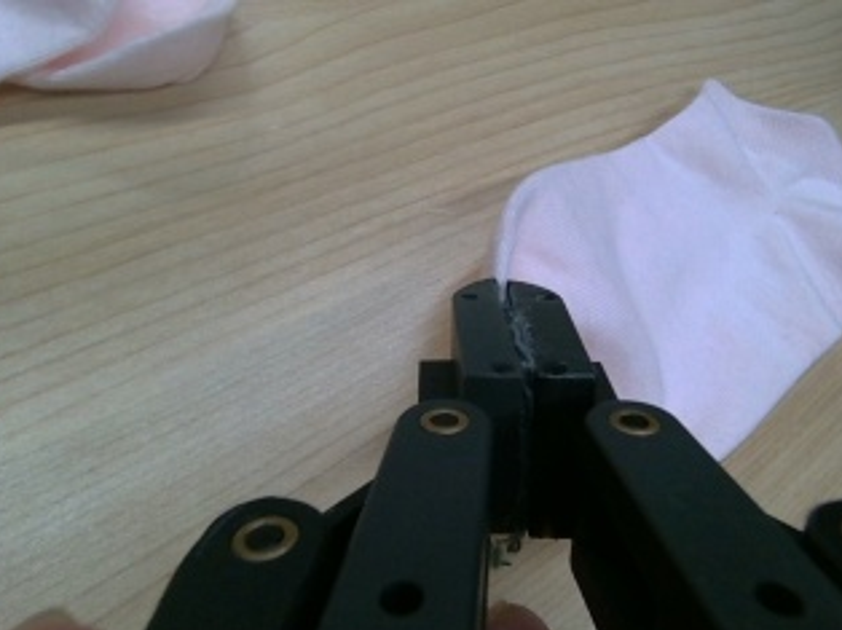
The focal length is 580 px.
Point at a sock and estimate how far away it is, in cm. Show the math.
Position in the image: (703, 237)
Edges: (614, 151), (816, 359)
Size in the image = sqrt((816 - 614)^2 + (359 - 151)^2) = 290 px
Real size ≈ 8.2 cm
Distance = focal length * real size / size in the image = 580 * 8.2 / 290 = 16.4 cm
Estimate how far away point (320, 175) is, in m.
0.14
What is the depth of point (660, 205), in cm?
16.6
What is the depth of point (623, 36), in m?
0.21
